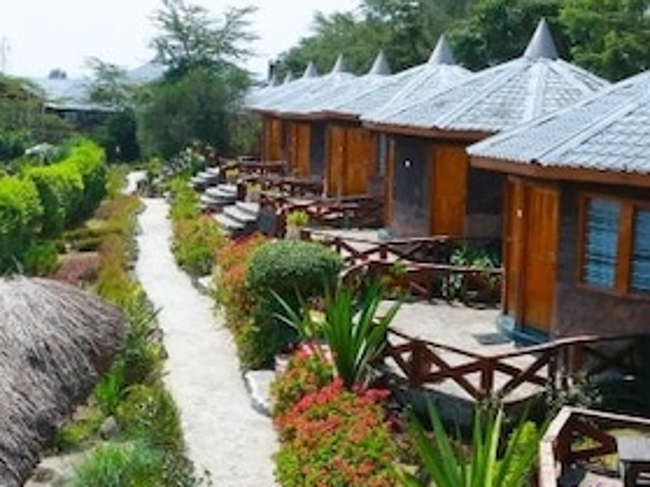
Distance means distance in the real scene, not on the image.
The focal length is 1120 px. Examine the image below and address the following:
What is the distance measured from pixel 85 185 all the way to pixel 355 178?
37.4 ft

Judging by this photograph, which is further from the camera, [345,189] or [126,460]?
[345,189]

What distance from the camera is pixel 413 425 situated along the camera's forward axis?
936 centimetres

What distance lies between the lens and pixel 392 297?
18.0m

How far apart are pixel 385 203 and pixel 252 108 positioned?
54.5 ft

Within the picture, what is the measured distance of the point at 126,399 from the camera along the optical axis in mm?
14419

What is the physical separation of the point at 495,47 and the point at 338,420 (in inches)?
1338

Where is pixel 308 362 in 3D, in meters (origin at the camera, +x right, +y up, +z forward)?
(-0.18, -1.43, 13.72)

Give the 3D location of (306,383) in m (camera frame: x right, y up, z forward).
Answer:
(-0.21, -1.65, 13.52)

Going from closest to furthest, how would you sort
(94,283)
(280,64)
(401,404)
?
(401,404), (94,283), (280,64)

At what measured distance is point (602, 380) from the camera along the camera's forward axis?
43.0 feet

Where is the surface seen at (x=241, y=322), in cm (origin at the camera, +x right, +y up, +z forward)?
(-129, -123, 1781)

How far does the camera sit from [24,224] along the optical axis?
26.6 metres

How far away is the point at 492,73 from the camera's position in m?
22.5

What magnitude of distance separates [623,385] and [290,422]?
3.97m

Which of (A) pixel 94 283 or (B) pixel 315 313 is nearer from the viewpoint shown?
(B) pixel 315 313

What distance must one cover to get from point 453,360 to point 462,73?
48.6 feet

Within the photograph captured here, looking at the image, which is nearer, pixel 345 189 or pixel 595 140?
pixel 595 140

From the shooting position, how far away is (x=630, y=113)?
46.5 ft

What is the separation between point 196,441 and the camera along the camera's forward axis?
14.1 m

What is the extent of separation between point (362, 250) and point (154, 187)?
26.2m

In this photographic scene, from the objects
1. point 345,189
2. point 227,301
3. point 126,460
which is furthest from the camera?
point 345,189

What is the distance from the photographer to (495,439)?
9.14m
